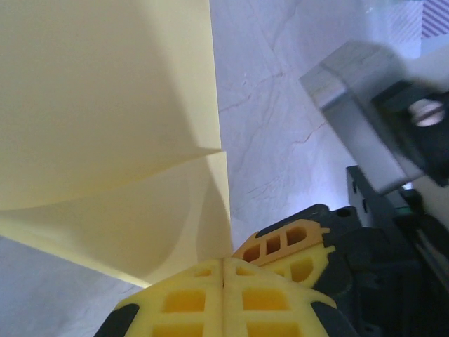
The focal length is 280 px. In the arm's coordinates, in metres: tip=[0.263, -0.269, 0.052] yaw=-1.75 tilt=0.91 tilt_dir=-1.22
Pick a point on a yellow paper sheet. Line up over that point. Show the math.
Yellow paper sheet: at (145, 229)
Where the gripper would land: (165, 252)
Gap right in the image ≈ -0.009 m
Gap up in the image ≈ 0.012 m
Image right, in the arm's axes = (cos(yaw), sin(yaw)) = (cos(-1.75), sin(-1.75)) = (-0.178, -0.984)
Image up, in the arm's axes = (-sin(yaw), cos(yaw)) = (0.984, -0.178)
Move = gap right × image right + gap up × image up = -0.009 × (-0.178, -0.984) + 0.012 × (0.984, -0.178) = (0.013, 0.007) m
Target = tip + move = (0.263, -0.269) + (0.013, 0.007) = (0.276, -0.262) m
Length of the move = √(0.013² + 0.007²) = 0.015 m
Lined up to begin with (within 0.02 m)? 0.015 < 0.02, so yes
